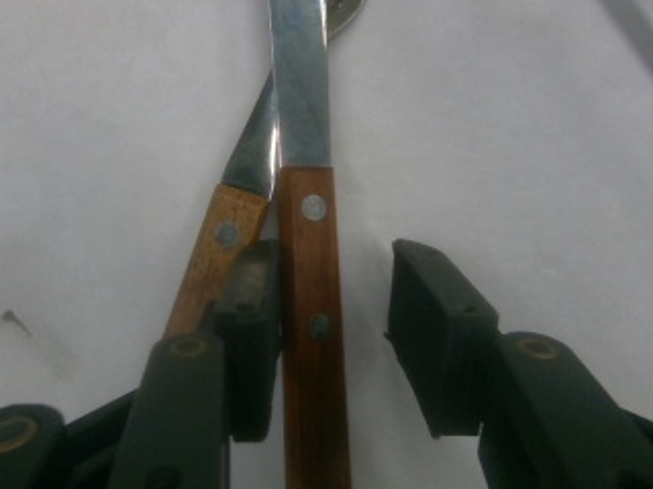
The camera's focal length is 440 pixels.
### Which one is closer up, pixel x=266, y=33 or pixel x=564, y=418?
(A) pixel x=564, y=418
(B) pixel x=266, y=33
A

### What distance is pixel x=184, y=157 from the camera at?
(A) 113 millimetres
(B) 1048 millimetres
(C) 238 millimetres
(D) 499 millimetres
A

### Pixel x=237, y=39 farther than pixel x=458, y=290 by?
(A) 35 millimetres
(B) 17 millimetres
A

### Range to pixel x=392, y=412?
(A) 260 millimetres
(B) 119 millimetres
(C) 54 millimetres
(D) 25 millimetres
B

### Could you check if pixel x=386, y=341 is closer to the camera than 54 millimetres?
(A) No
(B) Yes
A

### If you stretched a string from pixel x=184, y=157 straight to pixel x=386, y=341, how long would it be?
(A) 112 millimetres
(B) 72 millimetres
B

